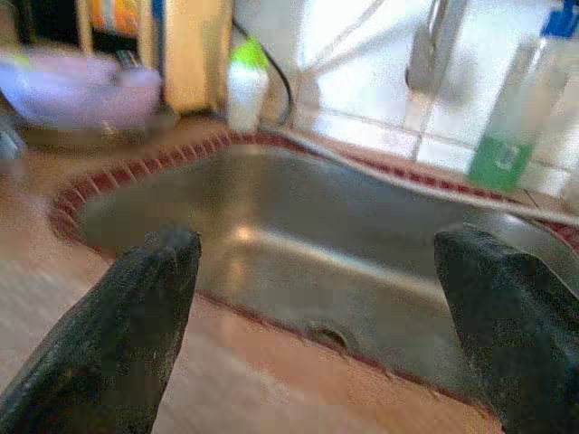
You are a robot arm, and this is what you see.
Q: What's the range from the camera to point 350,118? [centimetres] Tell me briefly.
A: Point 350,118 sits 53.9 centimetres from the camera.
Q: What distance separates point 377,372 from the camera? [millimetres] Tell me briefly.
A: Relative to the camera, point 377,372 sits at a depth of 163 millimetres.
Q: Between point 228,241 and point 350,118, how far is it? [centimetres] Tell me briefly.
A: Point 228,241 lies at a distance from point 350,118 of about 25.4 centimetres.
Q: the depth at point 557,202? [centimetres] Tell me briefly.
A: The distance from the camera to point 557,202 is 46.2 centimetres.
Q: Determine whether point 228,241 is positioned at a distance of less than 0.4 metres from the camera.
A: No
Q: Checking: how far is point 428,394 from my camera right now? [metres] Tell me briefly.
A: In camera coordinates, point 428,394 has a depth of 0.156 metres.
